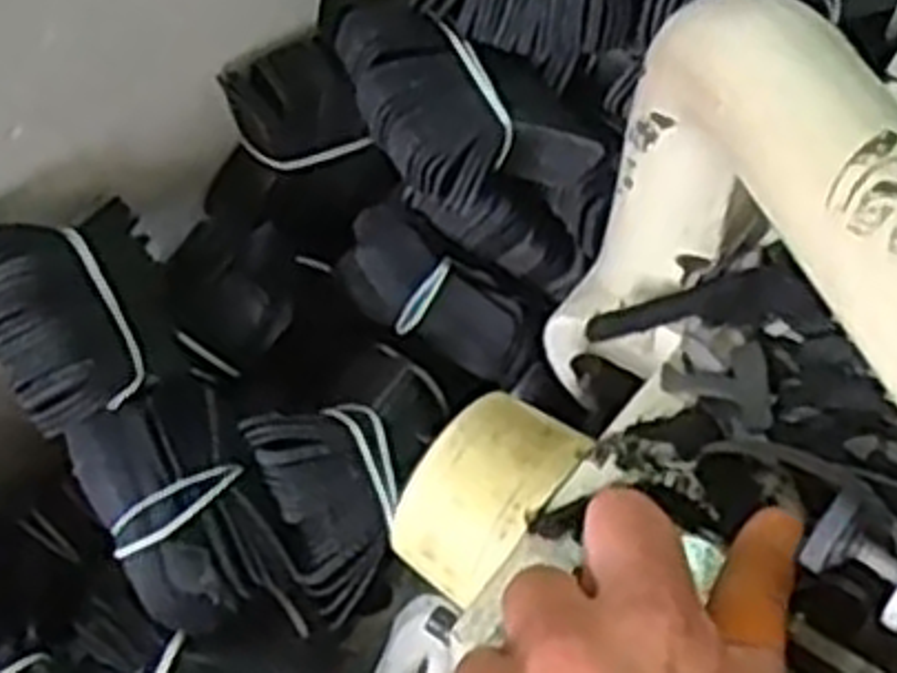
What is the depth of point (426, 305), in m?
0.522
